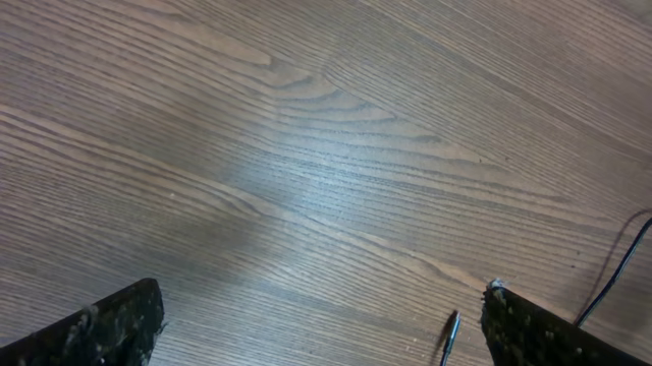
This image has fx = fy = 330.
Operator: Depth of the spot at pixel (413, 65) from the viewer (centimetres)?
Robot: 33.5
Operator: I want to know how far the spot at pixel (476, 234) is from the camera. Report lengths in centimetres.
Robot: 35.4
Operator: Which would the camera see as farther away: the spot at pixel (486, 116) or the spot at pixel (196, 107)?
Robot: spot at pixel (486, 116)
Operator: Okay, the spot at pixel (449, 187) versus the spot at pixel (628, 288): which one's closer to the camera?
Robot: spot at pixel (449, 187)
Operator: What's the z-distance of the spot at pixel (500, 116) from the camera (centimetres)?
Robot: 36.2
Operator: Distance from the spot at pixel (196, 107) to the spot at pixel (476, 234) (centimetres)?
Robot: 30.6
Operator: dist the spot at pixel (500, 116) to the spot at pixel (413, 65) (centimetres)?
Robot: 11.7
